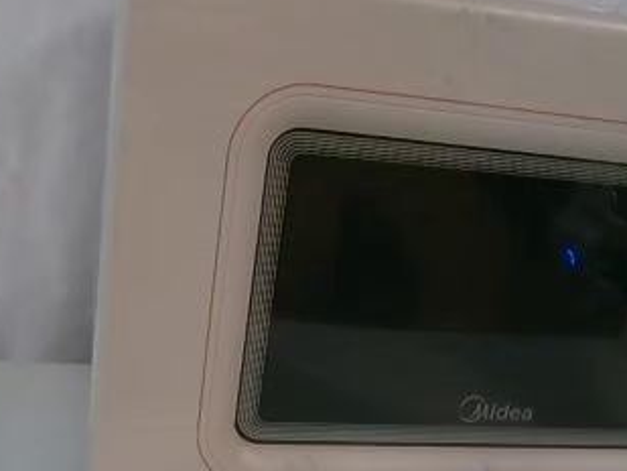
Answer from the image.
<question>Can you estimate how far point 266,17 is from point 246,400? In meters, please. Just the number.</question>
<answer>0.141</answer>
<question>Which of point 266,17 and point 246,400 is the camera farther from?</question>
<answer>point 246,400</answer>
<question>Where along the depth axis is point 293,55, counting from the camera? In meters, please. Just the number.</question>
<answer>0.270</answer>
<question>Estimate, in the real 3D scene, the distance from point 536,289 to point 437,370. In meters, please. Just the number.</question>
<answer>0.052</answer>
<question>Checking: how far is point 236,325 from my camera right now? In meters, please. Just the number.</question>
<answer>0.294</answer>
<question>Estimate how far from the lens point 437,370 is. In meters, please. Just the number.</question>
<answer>0.332</answer>
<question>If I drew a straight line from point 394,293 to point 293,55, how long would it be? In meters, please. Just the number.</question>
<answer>0.101</answer>
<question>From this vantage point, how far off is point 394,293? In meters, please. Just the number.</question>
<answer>0.315</answer>
